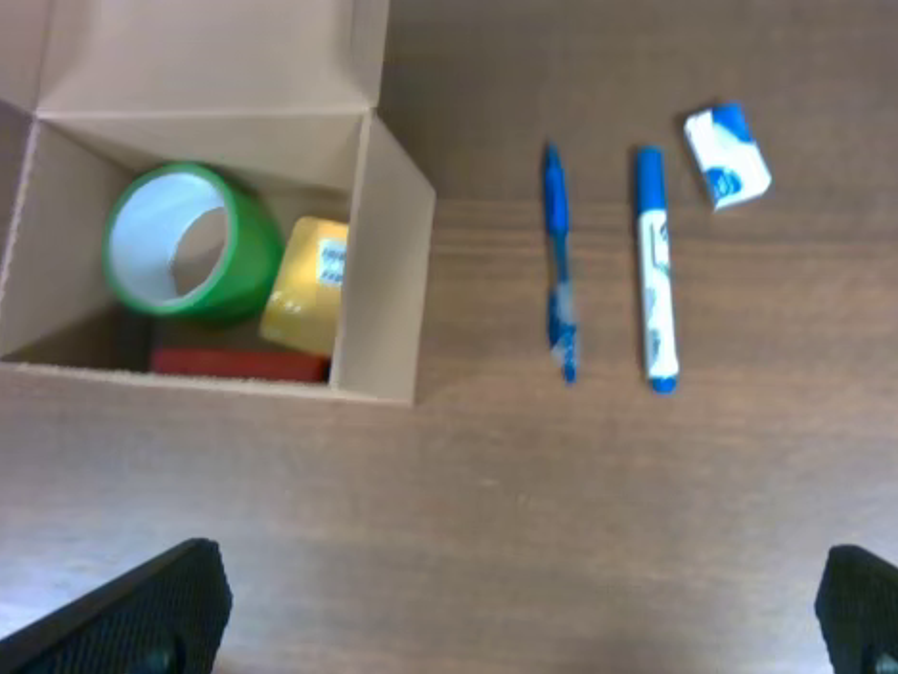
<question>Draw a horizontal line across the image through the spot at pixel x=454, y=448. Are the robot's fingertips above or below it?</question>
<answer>below</answer>
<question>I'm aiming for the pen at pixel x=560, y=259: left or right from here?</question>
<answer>right</answer>
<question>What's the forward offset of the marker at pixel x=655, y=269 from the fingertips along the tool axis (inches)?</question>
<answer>10.3</answer>
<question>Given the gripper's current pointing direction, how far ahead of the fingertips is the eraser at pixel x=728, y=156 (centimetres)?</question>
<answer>28.8</answer>
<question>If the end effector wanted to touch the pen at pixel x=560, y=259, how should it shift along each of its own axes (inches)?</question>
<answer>right 0.7, down 1.4, forward 11.0</answer>
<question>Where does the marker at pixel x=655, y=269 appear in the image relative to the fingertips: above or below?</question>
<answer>above</answer>
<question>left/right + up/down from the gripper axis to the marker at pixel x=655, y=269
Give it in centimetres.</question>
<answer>right 7.1, down 3.5</answer>
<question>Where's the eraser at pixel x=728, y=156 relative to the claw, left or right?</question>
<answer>right</answer>
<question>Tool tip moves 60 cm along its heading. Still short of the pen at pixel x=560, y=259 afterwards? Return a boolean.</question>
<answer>false</answer>
